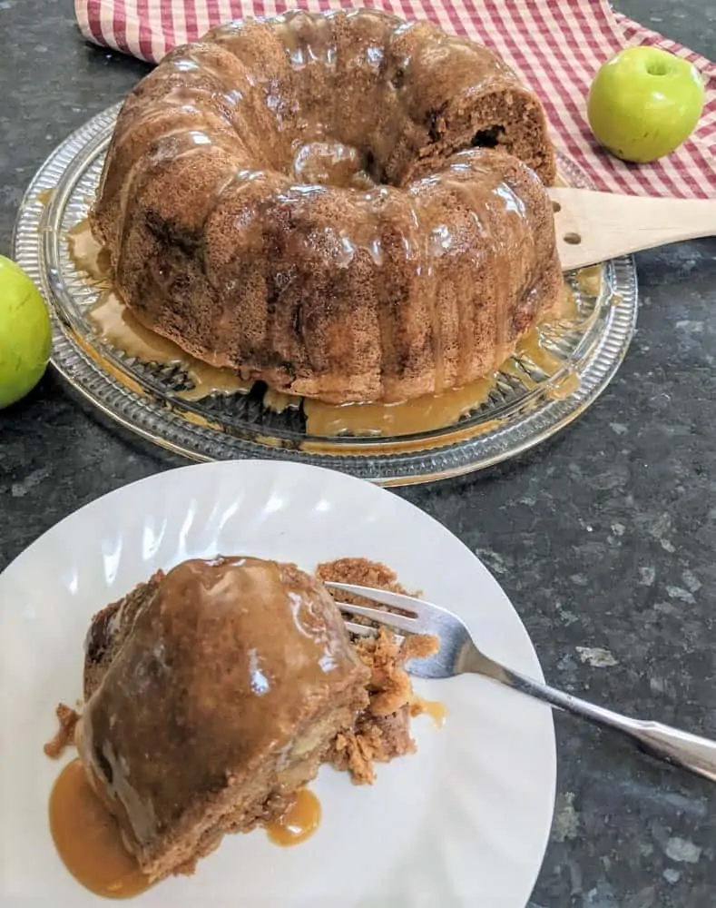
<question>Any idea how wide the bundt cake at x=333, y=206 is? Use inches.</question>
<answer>To fit around the bundt cake at x=333, y=206, the fingers should spread 8.5 inches.</answer>
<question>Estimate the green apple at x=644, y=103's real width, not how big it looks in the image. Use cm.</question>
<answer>The breadth of the green apple at x=644, y=103 is about 7.2 centimeters.</answer>
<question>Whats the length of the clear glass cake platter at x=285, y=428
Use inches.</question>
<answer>At full length, the clear glass cake platter at x=285, y=428 measures close to 11.2 inches.</answer>
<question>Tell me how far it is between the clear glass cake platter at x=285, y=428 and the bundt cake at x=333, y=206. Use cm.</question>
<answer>The segment joining the clear glass cake platter at x=285, y=428 and the bundt cake at x=333, y=206 has a length of 10.6 centimeters.</answer>
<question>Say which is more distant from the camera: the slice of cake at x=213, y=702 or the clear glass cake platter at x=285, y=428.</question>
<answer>Comparing the slice of cake at x=213, y=702 with the clear glass cake platter at x=285, y=428, the object at greater depth is the clear glass cake platter.</answer>
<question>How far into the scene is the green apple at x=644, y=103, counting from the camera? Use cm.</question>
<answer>The green apple at x=644, y=103 appears at a camera distance of 80.2 centimeters.</answer>
